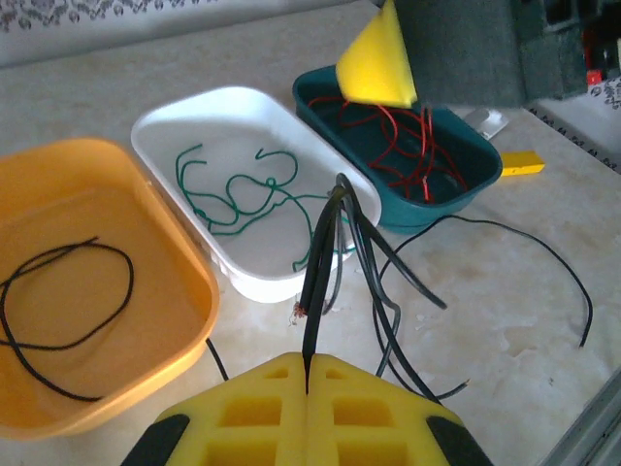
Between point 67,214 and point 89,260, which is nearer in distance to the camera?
point 89,260

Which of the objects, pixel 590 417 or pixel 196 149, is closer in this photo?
pixel 590 417

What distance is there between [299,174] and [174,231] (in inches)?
6.95

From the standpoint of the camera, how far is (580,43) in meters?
0.118

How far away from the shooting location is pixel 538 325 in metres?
0.375

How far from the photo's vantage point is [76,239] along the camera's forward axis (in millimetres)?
359

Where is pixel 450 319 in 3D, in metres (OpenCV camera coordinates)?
(0.141, 0.080, 0.366)

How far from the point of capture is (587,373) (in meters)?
0.351

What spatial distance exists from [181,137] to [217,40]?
269 millimetres

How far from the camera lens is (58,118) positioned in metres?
0.455

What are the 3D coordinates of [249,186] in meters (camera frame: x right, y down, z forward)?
(-0.061, -0.055, 0.428)

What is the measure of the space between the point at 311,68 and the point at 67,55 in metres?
0.355

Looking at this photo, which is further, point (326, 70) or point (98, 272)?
point (326, 70)

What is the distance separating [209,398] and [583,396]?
396mm

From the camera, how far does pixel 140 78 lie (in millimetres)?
523

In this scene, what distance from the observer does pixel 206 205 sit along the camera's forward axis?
40.3 cm

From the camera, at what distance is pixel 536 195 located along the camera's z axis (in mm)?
489

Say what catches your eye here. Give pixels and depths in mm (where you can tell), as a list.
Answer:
- teal tray (446, 199)
- table (504, 320): 373 mm
- white tray (254, 283): 301 mm
